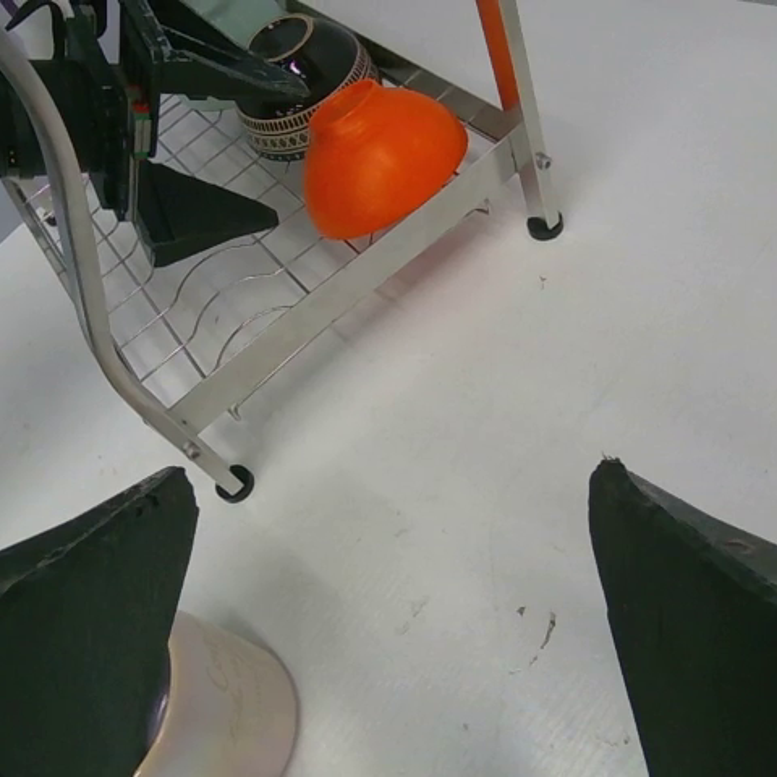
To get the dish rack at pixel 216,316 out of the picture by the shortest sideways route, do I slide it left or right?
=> Left.
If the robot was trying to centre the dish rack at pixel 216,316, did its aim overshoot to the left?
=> No.
